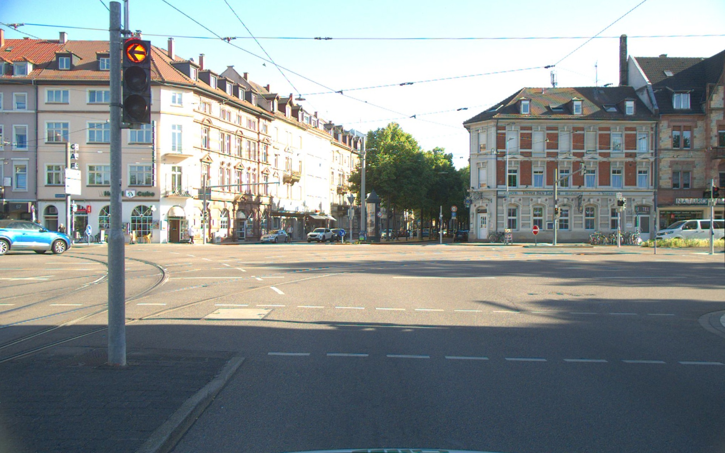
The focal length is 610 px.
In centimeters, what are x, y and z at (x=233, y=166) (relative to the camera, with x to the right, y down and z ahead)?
(-1491, -594, 6730)

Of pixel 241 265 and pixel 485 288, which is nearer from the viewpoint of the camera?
pixel 485 288

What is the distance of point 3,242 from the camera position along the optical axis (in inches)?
1063

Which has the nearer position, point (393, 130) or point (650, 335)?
point (650, 335)

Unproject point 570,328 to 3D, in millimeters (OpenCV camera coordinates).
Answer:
(3002, 1504, 9059)

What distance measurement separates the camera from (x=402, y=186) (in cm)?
7257

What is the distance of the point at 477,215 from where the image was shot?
59639mm

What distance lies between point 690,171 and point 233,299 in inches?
2282

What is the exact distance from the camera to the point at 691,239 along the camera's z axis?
40.0 metres

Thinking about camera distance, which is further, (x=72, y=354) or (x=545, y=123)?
(x=545, y=123)

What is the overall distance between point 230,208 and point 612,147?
39.6 metres

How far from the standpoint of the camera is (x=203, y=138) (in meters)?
60.9

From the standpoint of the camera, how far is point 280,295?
12.2 metres

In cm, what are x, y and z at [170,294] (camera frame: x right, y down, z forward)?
(-402, 138, 1236)

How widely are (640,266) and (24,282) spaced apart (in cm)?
1904

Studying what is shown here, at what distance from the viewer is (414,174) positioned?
2767 inches

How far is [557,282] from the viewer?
15.8m

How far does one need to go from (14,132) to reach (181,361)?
196 feet

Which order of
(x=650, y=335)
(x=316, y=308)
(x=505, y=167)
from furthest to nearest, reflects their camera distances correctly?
(x=505, y=167) > (x=316, y=308) > (x=650, y=335)

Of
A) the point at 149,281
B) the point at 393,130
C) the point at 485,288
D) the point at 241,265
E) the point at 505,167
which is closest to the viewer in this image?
the point at 485,288

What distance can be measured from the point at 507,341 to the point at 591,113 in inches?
2182

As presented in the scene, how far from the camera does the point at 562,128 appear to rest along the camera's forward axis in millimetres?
58033

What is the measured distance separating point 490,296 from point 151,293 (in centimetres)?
703
